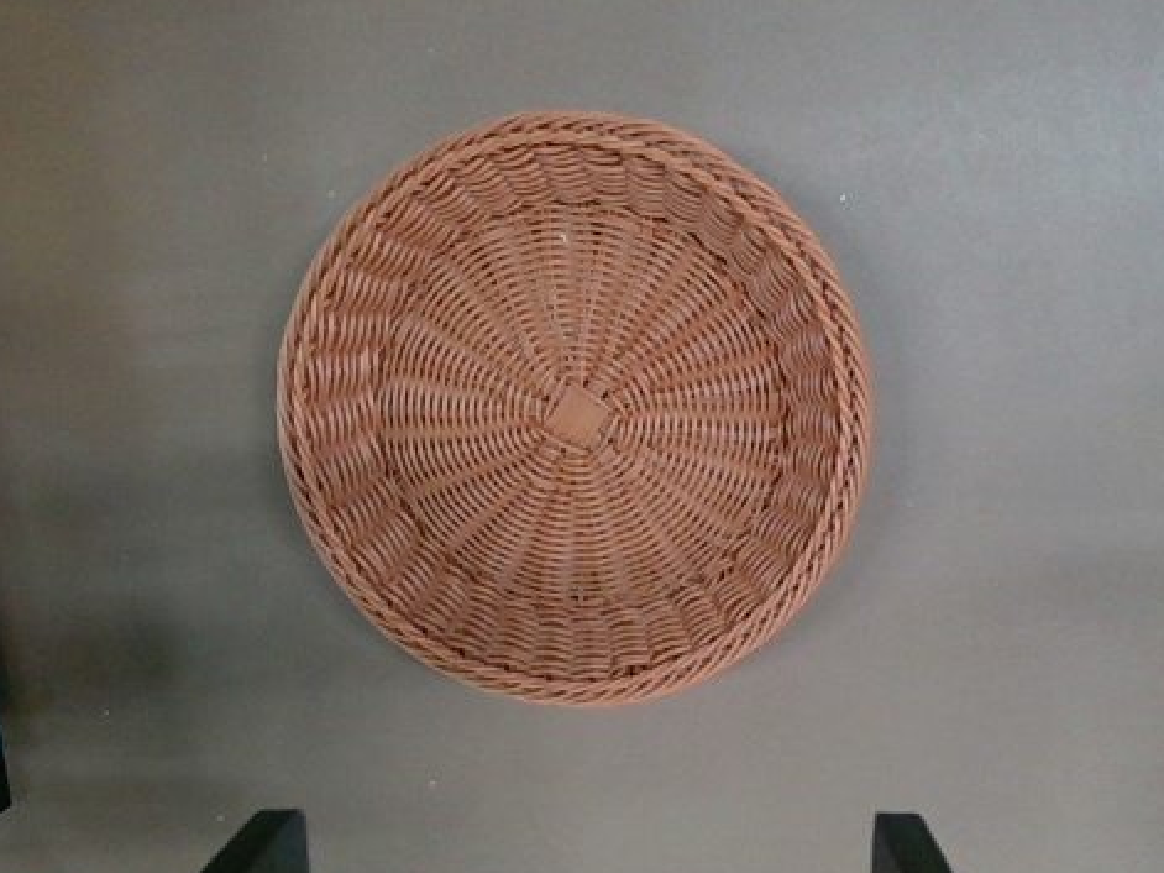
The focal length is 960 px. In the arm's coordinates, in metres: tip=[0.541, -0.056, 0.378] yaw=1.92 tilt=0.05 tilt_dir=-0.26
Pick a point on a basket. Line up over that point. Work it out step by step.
Basket: pixel (577, 384)
Where the gripper would land: (662, 477)
Gap right in the image ~ -0.045 m
Gap up in the image ~ 0.051 m
Image right, in the arm's axes = (cos(yaw), sin(yaw)) = (cos(1.92), sin(1.92)) = (-0.342, 0.940)
Image up, in the arm's axes = (-sin(yaw), cos(yaw)) = (-0.940, -0.342)
Move = gap right * image right + gap up * image up = -0.045 * (-0.342, 0.940) + 0.051 * (-0.940, -0.342) = (-0.033, -0.060) m
Goal = tip + move = (0.541, -0.056) + (-0.033, -0.060) = (0.508, -0.116) m
Length of the move = sqrt((-0.033)**2 + (-0.060)**2) = 0.068 m
Lined up to begin with (within 0.02 m)? 0.068 >= 0.02, so no
